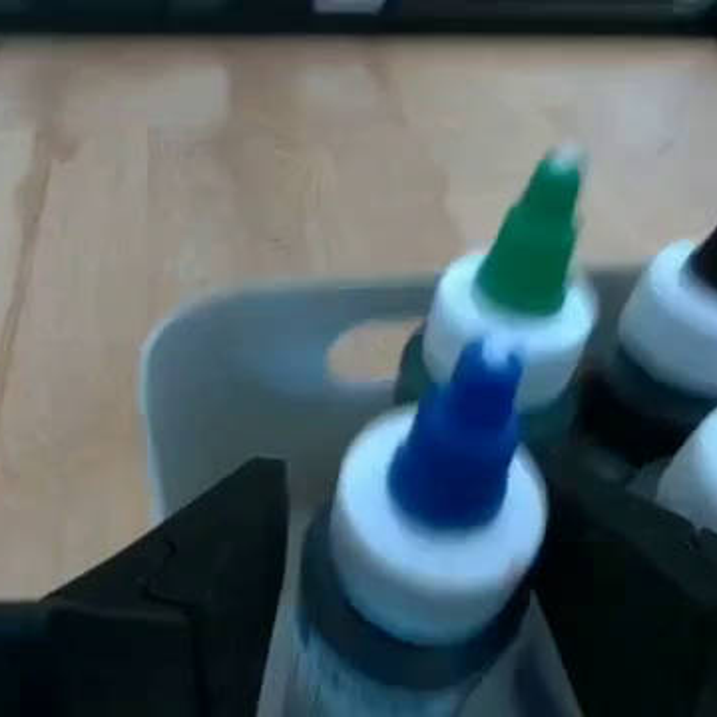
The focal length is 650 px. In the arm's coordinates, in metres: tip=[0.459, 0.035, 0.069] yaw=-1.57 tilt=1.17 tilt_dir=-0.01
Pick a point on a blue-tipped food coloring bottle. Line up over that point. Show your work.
Blue-tipped food coloring bottle: at (443, 506)
Spot straight below the gripper: (371, 659)
Gap right in the image: about 0.000 m
Gap up in the image: about -0.023 m (measured parallel to the ground, though from here the point appears above the landing spot)
Image right, in the arm's axes = (cos(yaw), sin(yaw)) = (cos(-1.57), sin(-1.57)) = (0.001, -1.000)
Image up, in the arm's axes = (-sin(yaw), cos(yaw)) = (1.000, 0.001)
Move = gap right * image right + gap up * image up = 0.000 * (0.001, -1.000) + (-0.023) * (1.000, 0.001) = (-0.023, 0.000) m
Target = tip + move = (0.459, 0.035) + (-0.023, 0.000) = (0.436, 0.035) m
Length of the move = sqrt((-0.023)^2 + 0.000^2) = 0.023 m
Lined up before moving (within 0.02 m)? 0.023 >= 0.02, so no
